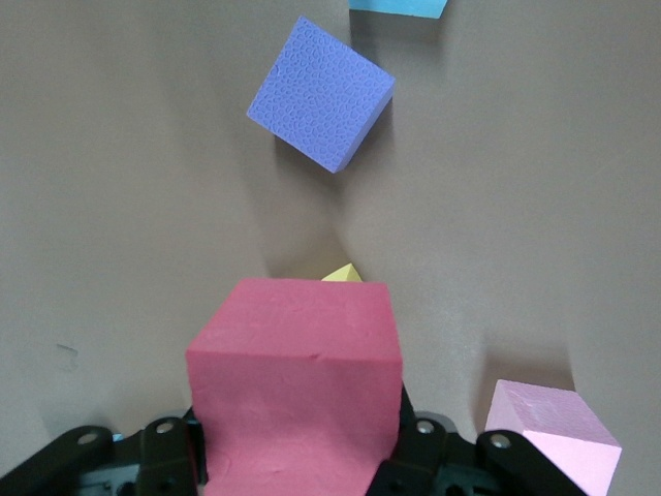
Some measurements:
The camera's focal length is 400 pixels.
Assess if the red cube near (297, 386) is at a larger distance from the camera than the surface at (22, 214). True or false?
False.
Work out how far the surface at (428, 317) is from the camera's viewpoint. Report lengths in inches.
Roughly 11.9 in from the viewpoint.
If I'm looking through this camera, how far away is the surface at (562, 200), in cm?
I'd estimate 27.2 cm.
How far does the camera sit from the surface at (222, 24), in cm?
Somewhere near 27.3 cm.
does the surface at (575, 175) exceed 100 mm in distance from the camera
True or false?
True.
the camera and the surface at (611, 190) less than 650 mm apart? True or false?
True.
